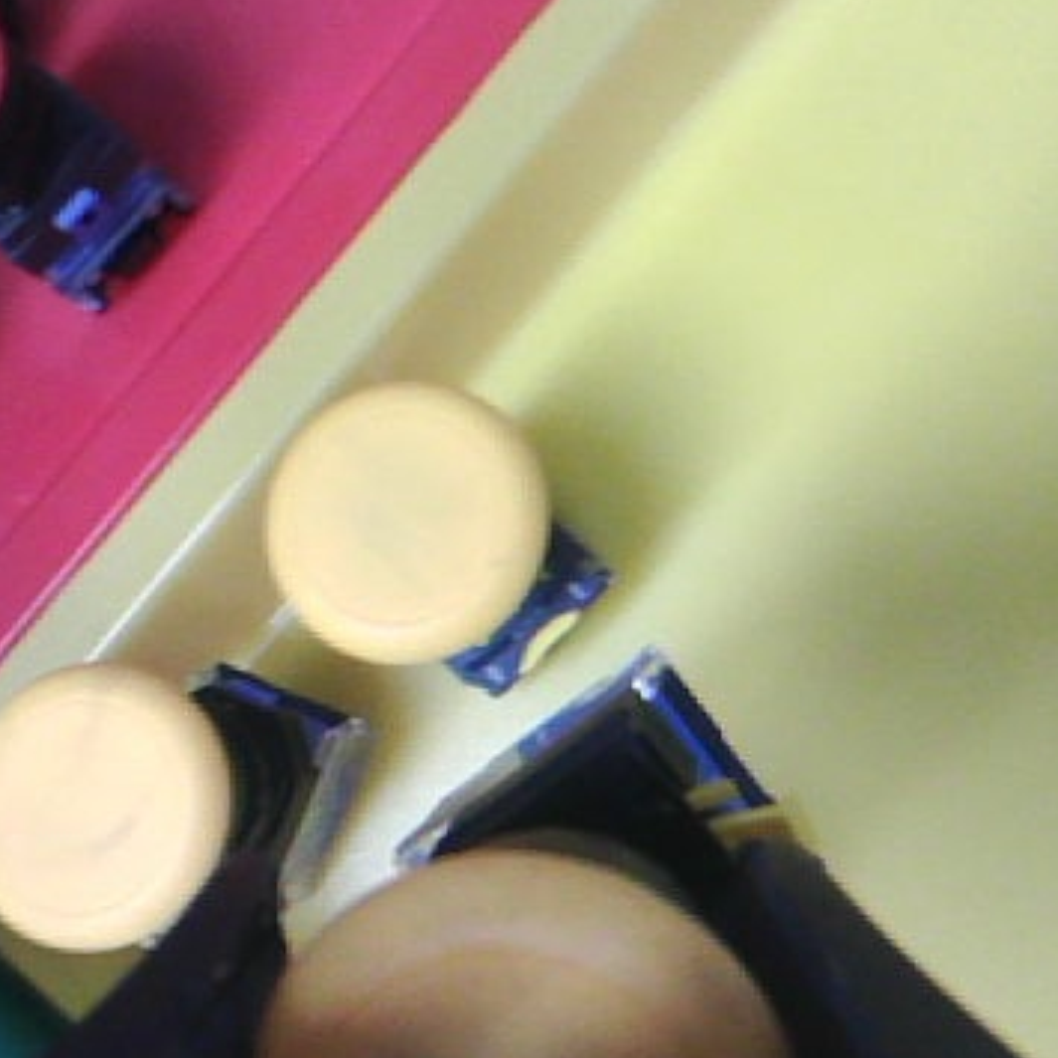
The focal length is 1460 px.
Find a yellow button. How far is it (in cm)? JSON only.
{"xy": [99, 782], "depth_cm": 19.8}
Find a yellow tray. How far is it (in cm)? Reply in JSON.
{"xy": [946, 266], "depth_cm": 26.0}
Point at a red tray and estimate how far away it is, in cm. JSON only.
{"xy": [284, 37], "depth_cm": 28.7}
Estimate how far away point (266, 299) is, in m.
0.251
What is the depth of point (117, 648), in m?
0.249
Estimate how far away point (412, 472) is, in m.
0.194
